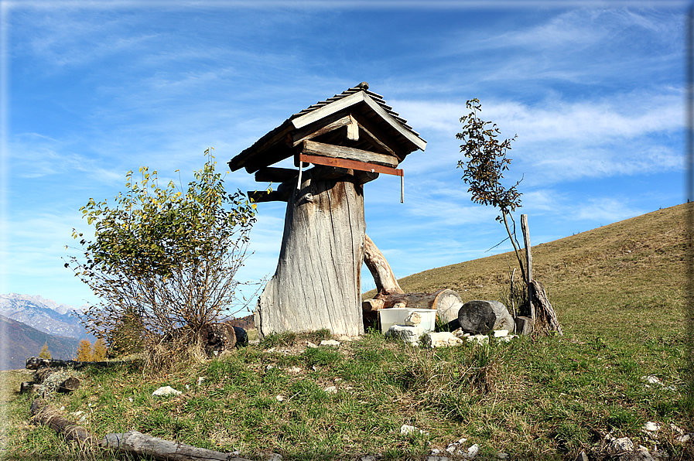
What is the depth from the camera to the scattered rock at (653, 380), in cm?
686.3
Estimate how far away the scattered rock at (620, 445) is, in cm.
492.6
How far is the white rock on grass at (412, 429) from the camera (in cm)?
539.8
